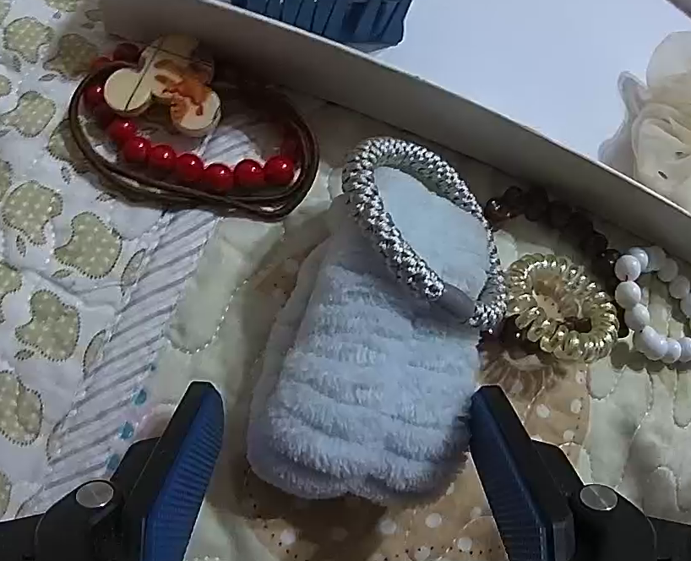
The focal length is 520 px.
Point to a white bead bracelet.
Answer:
[680,313]

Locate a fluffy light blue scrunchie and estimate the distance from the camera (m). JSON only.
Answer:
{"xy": [363, 389], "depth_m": 0.110}

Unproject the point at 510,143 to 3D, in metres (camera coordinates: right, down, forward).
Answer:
(0.053, -0.044, 0.158)

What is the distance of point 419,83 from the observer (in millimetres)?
143

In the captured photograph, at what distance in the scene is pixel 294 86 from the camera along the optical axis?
0.544ft

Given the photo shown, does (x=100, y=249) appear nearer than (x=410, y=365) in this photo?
No

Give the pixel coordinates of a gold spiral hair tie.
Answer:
(562, 308)

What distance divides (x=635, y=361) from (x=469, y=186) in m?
0.09

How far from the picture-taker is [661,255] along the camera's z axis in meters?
0.18

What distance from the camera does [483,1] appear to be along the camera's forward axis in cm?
20.4

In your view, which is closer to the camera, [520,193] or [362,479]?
[362,479]

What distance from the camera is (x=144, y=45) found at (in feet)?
0.52

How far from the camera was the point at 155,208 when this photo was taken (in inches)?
5.81

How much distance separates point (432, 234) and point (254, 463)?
70 millimetres

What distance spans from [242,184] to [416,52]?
0.09 m

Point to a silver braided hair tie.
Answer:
(418, 236)

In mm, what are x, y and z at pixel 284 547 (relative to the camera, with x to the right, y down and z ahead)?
(-17, 74, 130)

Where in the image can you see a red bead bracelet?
(198,160)

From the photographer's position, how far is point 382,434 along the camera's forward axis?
10.9 centimetres

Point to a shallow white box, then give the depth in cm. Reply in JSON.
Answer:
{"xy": [519, 0], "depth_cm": 21.1}

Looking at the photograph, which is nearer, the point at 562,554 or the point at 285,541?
the point at 562,554

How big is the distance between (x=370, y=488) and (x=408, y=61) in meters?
0.15

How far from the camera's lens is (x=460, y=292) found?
4.72 inches
